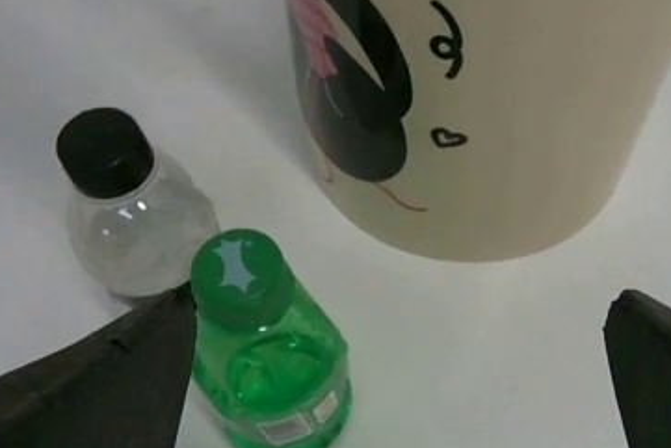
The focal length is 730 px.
Q1. If you scatter-plot the objects' pixel coordinates on matplotlib's default y-up axes without inverting them, which of the black cap at pixel (105, 151) or the green bottle at pixel (270, 355) is plotted lower?
[A] the green bottle [B] the black cap
A1. B

Q2. If the image is read out row by row starting from the top, is the black cap at pixel (105, 151) reached after the green bottle at pixel (270, 355)?
[A] no [B] yes
A2. A

Q3. If someone who confuses left with right were asked to point at the object on the right here, which would they point at, the green bottle at pixel (270, 355) or the black cap at pixel (105, 151)?
[A] the black cap [B] the green bottle
A3. A

Q4. Shifting my gaze from the green bottle at pixel (270, 355) to the black cap at pixel (105, 151) in this shot, do my eyes move left or right?
[A] right [B] left
A4. B

